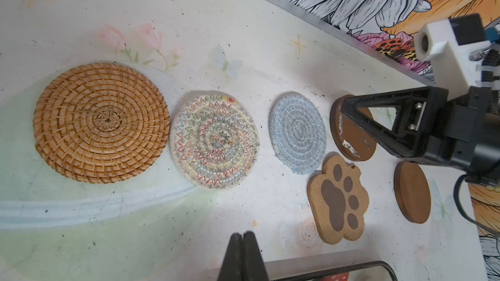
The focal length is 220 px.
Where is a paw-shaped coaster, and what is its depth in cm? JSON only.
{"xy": [337, 195], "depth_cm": 32.1}
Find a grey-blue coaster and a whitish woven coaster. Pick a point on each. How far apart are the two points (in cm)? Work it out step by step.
Grey-blue coaster: at (297, 128), depth: about 31.4 cm
Whitish woven coaster: at (213, 137), depth: about 24.6 cm
Gap in the image plane: about 11.2 cm
Depth gap = 31.4 - 24.6 = 6.8 cm
Distance = sqrt(gap in the image plane^2 + depth gap^2) = sqrt(11.2^2 + 6.8^2) = 13.1 cm
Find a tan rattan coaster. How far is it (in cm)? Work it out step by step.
Location: (102, 116)
Edge pixels: (101, 63), (101, 182)
Span in pixels = 182 - 63 = 119 px
Actual span: about 10.5 cm
Distance = focal length * actual span / span in pixels = 220 * 10.5 / 119 = 19.4 cm
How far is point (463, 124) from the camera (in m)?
0.18
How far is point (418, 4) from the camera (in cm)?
39.2
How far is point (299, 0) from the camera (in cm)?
40.0
